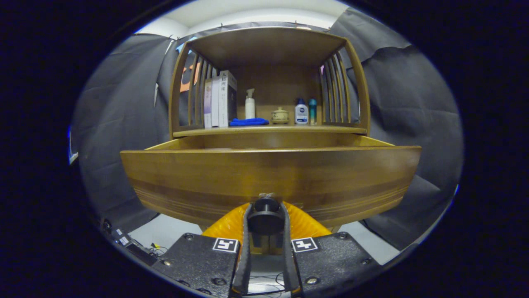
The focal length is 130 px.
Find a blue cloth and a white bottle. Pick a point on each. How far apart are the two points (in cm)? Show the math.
Blue cloth: at (256, 121), depth ~ 49.1 cm
White bottle: at (250, 102), depth ~ 55.8 cm
Gap across the image ~ 12.9 cm
Depth gap = 55.8 - 49.1 = 6.7 cm
Total distance = sqrt(gap across the image**2 + depth gap**2) = sqrt(12.9**2 + 6.7**2) = 14.5 cm
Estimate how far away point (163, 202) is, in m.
0.154
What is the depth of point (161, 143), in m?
0.910
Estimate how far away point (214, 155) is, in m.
0.133
